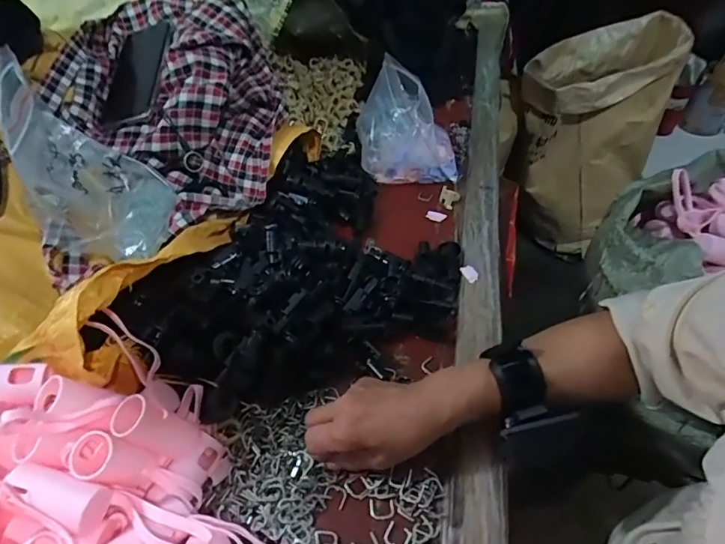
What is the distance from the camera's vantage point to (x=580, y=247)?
138.2cm

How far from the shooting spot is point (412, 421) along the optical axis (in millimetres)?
366

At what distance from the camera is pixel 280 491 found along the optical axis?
0.394m

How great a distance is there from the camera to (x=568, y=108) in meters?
1.083

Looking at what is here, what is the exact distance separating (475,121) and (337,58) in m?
0.288

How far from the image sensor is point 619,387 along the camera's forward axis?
14.69 inches

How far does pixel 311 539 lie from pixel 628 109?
1136mm

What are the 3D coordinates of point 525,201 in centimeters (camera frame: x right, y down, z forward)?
(45.4, -19.7, 134.7)

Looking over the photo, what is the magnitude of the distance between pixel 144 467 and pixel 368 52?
2.501 ft

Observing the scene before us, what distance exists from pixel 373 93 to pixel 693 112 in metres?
1.149

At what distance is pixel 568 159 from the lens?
4.020 feet

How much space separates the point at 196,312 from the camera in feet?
1.536

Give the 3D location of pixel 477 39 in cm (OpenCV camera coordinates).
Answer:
(21.6, -43.8, 90.9)

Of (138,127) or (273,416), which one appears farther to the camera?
(138,127)

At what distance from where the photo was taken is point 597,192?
1.249 meters

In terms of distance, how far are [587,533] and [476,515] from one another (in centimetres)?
22.7

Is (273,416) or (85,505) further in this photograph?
(273,416)

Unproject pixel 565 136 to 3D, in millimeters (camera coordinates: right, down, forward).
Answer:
(489, -326, 1165)

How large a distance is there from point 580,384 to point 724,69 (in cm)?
135.9

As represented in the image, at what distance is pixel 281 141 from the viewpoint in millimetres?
612

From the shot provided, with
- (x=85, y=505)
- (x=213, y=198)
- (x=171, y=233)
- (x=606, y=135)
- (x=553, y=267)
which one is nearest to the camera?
(x=85, y=505)

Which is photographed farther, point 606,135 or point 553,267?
point 553,267

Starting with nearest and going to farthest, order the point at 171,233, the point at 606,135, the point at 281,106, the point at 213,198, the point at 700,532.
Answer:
the point at 700,532 < the point at 171,233 < the point at 213,198 < the point at 281,106 < the point at 606,135
